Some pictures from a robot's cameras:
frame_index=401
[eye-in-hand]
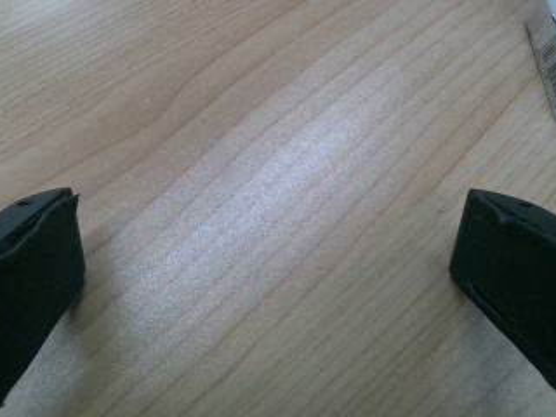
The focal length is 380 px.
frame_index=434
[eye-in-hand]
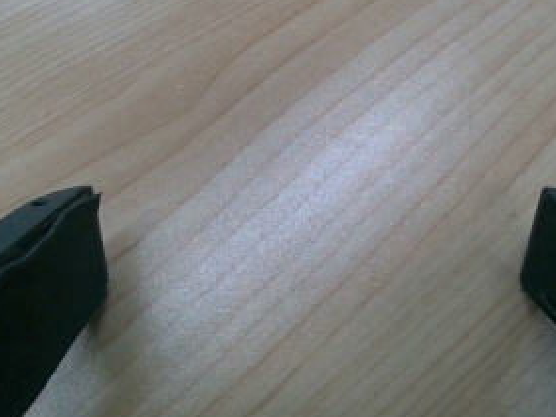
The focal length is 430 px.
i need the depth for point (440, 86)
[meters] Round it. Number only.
0.12
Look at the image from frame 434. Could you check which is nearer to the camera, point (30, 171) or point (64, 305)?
point (64, 305)
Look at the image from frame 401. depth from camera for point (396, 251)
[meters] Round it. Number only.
0.10
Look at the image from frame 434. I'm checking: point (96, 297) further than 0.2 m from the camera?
No
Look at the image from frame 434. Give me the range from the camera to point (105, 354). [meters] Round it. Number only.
0.09
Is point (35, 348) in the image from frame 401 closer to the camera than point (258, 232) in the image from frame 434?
Yes
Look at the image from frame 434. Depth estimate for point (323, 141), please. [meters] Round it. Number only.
0.11
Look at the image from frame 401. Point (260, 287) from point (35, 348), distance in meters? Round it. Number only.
0.05
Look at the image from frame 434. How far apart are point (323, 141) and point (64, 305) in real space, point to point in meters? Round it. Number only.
0.07
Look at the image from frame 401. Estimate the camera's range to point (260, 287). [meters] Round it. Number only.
0.10
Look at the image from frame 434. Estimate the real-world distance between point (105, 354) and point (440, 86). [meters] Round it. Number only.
0.11
